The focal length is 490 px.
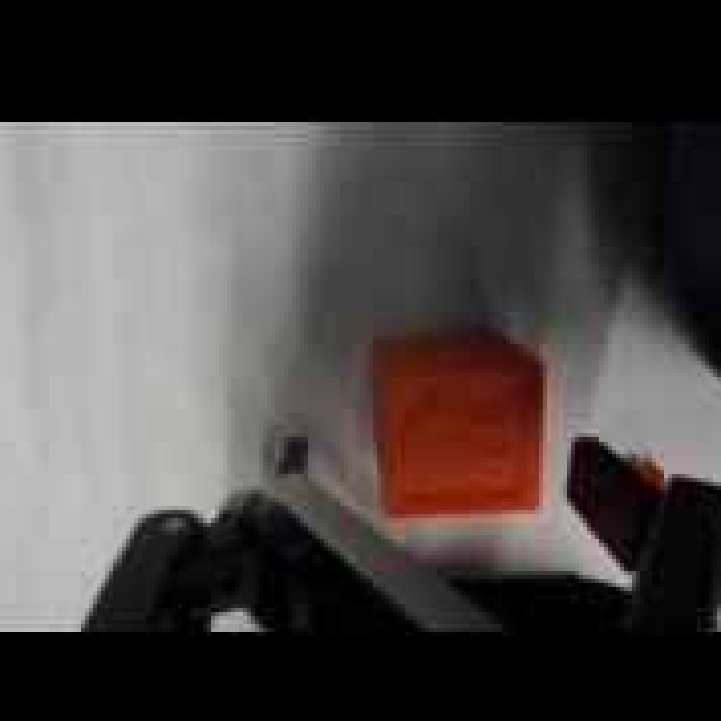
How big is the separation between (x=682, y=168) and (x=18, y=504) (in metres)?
0.32

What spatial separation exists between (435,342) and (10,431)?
19.3 centimetres

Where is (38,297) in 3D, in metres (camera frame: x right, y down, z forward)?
(-0.135, -0.026, 0.202)

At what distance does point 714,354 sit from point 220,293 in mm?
172

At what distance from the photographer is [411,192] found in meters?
0.20

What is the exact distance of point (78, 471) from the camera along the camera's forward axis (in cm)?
21.9

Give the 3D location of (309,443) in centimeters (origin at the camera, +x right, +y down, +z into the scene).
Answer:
(-2.3, 3.7, 21.7)

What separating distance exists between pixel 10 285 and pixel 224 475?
12.1cm

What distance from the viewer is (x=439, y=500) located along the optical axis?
172 millimetres

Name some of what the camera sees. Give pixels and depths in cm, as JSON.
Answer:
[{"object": "red cube", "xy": [459, 423], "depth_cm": 16.7}]

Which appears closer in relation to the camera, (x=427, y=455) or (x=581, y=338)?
(x=427, y=455)

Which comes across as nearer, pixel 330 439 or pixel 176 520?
pixel 176 520

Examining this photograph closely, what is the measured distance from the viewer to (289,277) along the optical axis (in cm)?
20.2

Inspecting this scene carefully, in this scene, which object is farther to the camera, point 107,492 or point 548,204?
point 107,492

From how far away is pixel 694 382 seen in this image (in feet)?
0.70

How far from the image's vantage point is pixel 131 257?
0.20 m

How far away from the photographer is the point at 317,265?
0.20 metres

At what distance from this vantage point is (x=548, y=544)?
0.753 ft
